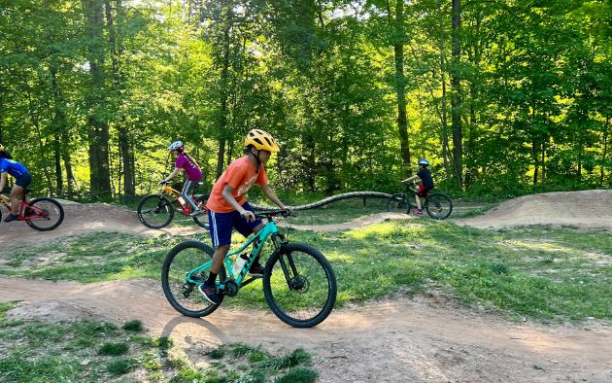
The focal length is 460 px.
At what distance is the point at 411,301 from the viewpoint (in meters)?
6.89

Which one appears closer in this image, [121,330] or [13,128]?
[121,330]

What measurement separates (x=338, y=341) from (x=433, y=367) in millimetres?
1099

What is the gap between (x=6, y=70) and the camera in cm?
1838

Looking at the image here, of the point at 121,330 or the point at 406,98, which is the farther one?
the point at 406,98

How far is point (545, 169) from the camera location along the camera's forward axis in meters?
20.9

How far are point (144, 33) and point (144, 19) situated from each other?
1.24 metres

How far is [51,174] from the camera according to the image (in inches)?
960

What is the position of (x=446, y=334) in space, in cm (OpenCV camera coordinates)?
(164, 167, 550)

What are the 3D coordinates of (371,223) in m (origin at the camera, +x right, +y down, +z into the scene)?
(2.08, 0.99, 14.75)

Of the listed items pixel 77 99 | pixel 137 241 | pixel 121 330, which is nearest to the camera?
pixel 121 330

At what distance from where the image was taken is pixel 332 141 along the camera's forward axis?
23.0m

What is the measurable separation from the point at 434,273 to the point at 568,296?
2.01 meters

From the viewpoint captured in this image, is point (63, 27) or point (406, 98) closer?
point (63, 27)

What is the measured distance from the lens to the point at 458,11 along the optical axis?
848 inches

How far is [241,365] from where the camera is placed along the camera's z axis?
15.7ft

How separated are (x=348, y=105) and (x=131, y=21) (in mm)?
10400

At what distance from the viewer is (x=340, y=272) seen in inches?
324

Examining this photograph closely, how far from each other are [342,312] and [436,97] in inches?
687

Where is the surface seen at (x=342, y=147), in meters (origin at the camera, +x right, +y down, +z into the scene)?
(1.82, -2.22, 23.07)

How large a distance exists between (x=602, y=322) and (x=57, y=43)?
1947cm

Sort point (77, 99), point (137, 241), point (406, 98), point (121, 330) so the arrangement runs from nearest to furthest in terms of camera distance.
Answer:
point (121, 330) → point (137, 241) → point (77, 99) → point (406, 98)

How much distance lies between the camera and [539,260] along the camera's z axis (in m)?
9.84
